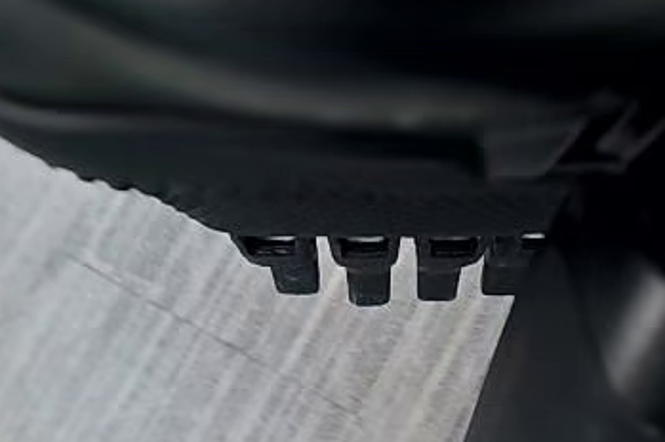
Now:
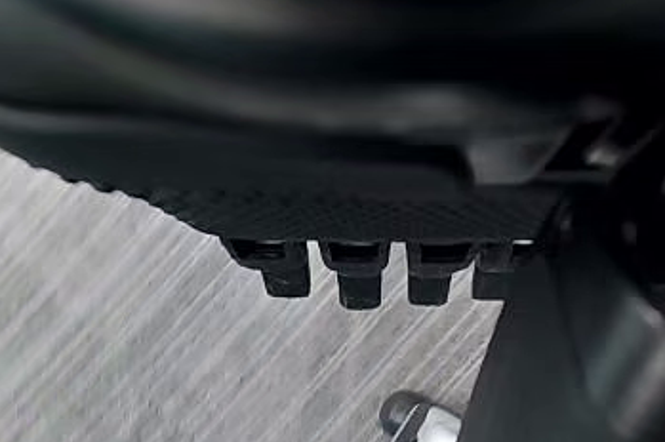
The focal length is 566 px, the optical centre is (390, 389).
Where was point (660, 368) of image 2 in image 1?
moved
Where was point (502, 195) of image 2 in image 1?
on the gripper
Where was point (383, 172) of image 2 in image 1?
on the gripper
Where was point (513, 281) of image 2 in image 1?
on the gripper
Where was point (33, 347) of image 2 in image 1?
out of view
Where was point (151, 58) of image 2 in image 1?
on the gripper
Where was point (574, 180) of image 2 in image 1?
on the gripper
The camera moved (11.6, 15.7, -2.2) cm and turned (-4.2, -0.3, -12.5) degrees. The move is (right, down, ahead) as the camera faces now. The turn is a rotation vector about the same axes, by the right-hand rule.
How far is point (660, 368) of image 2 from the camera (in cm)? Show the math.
Match in image 1: it moved, so can't triangulate
Depth by eye ≈ 4.5 cm
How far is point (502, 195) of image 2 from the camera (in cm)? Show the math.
Match in image 1: it moves with the camera, so can't triangulate
Depth by eye ≈ 5.5 cm
